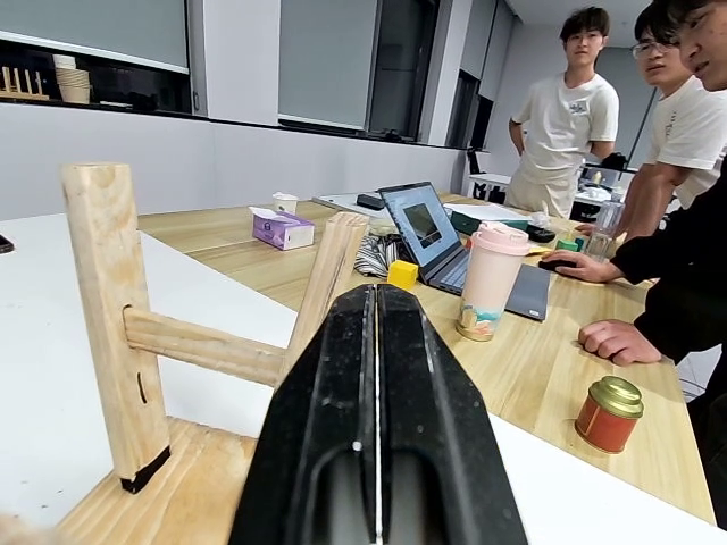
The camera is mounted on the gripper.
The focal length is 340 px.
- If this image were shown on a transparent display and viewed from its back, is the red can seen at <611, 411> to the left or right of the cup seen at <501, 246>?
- Left.
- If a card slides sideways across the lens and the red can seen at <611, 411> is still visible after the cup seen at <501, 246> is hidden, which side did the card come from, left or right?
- Left.
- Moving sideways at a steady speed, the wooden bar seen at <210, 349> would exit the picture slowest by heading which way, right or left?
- Right.
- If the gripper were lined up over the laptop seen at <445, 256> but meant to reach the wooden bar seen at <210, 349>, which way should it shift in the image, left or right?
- Left.
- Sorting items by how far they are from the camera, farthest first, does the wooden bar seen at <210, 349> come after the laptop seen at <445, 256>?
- Yes.
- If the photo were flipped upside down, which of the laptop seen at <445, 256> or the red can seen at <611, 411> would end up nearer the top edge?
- The red can.
